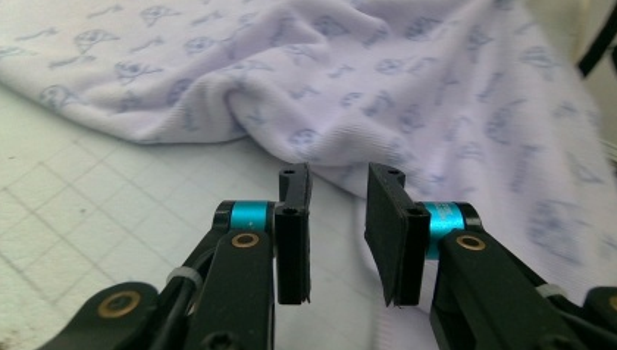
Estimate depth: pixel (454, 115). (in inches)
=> 8.6 inches
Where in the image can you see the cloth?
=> (409, 80)
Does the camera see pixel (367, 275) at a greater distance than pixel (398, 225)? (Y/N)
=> Y
